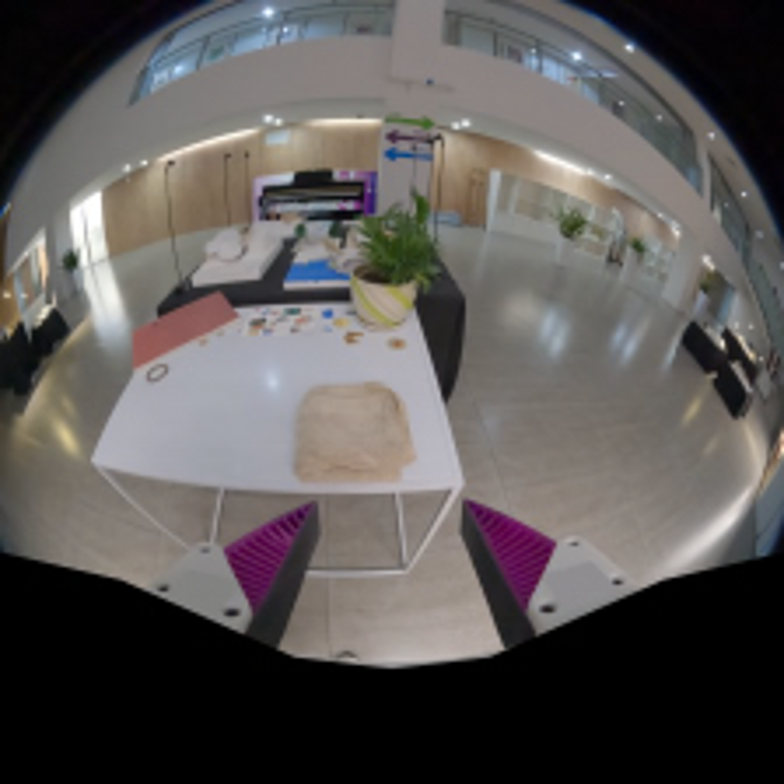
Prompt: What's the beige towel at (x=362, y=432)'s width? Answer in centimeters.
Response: Maybe 19.7 centimeters.

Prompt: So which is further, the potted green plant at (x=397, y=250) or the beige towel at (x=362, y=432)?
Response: The potted green plant is more distant.

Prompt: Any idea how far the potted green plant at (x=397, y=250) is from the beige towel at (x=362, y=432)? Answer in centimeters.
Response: It comes to 42.8 centimeters.

